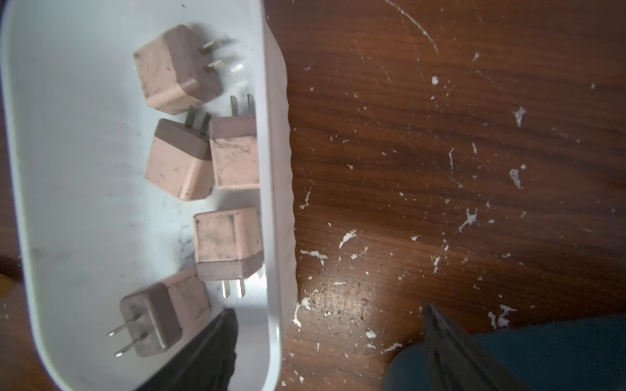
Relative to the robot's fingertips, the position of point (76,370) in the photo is lower.
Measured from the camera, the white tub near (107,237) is 169 millimetres away.
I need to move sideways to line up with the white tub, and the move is 168 millimetres to the left.
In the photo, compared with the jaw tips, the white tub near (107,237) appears higher.
